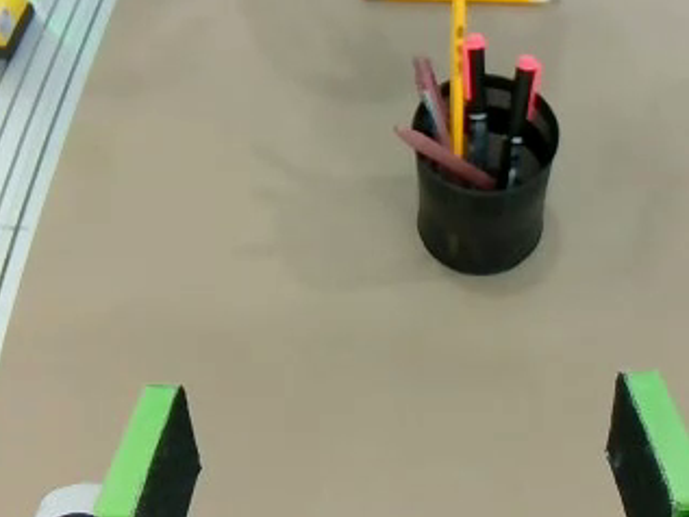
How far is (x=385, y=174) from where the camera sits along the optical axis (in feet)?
1.763

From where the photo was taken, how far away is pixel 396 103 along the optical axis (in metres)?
0.564

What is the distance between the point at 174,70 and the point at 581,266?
0.345 metres

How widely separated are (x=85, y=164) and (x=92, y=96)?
6.6 cm

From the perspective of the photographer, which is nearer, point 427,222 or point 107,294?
point 427,222

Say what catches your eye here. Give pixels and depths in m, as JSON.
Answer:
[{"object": "holder", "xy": [485, 209], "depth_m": 0.428}]

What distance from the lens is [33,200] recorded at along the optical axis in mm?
729

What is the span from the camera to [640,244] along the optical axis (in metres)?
0.489

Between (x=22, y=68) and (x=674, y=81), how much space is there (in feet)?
2.203

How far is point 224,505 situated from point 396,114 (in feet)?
0.965

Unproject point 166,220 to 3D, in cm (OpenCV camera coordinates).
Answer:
(-12.4, -2.5, 54.0)

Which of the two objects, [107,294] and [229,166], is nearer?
[107,294]

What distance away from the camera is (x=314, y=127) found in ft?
1.846

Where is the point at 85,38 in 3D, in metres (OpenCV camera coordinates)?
(-0.291, -0.240, 0.825)

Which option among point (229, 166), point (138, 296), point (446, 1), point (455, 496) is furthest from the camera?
point (446, 1)

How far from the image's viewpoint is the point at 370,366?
47.5 centimetres

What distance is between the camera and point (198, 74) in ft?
1.964

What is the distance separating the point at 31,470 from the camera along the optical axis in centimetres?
46.5
